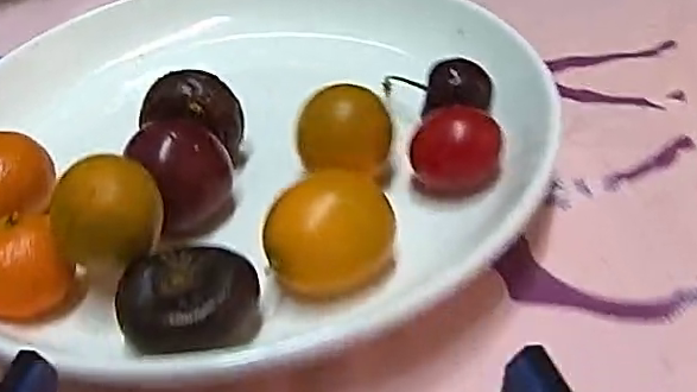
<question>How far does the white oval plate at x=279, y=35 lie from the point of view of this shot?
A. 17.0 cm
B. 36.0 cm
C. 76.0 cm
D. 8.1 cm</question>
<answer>B.</answer>
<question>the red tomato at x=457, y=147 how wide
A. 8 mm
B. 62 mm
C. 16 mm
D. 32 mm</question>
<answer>D.</answer>
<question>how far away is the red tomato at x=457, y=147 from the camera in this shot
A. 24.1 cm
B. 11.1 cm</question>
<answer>A.</answer>
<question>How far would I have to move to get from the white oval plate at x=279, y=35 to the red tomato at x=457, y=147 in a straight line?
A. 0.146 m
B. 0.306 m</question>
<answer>A.</answer>
